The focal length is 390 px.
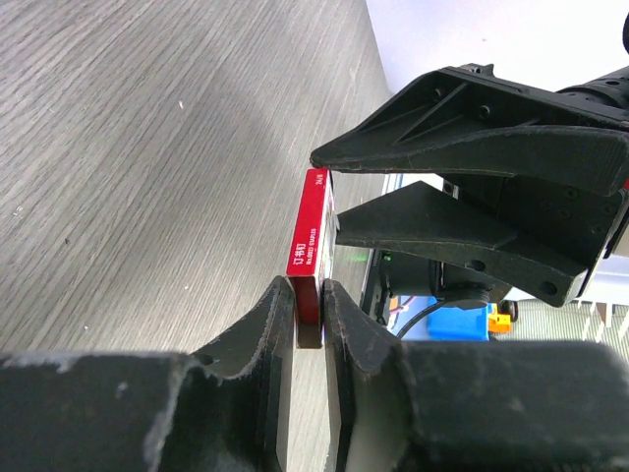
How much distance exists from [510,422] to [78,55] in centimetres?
17.8

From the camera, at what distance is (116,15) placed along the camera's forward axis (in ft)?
0.528

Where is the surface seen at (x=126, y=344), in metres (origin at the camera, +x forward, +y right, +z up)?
(0.161, -0.080, -0.045)

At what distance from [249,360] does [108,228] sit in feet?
0.375

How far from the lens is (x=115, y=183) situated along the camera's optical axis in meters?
0.159

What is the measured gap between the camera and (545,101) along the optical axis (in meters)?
0.152

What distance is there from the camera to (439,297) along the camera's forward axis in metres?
0.434

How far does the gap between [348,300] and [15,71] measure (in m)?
0.132

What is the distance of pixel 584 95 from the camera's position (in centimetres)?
17.7

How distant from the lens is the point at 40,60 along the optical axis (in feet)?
0.437

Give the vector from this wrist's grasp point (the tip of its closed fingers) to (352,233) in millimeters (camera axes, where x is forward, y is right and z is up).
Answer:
(47, 22, 21)

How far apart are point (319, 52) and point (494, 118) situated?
22.2 centimetres

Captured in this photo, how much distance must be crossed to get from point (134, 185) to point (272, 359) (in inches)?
4.93

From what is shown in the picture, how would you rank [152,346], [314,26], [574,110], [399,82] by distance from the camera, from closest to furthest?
[574,110]
[152,346]
[314,26]
[399,82]

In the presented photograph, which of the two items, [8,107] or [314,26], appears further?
[314,26]

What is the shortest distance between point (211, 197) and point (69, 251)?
0.272 ft

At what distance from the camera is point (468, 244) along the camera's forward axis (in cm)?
18.4

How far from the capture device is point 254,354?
0.074 meters

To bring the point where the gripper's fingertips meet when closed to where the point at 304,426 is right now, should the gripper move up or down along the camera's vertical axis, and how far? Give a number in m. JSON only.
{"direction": "down", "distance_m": 0.130}

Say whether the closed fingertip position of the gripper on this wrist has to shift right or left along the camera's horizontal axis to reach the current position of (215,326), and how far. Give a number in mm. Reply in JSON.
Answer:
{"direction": "left", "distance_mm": 51}

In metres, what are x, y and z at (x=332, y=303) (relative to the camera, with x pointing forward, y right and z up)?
(0.110, 0.005, -0.019)

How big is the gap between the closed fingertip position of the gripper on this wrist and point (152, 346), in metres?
0.080

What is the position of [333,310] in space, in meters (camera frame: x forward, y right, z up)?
(0.105, 0.005, -0.020)

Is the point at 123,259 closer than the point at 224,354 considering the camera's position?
No

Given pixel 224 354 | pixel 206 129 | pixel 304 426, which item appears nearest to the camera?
pixel 224 354

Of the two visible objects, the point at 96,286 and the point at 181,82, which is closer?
the point at 96,286

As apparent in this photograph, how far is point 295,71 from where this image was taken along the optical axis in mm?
304
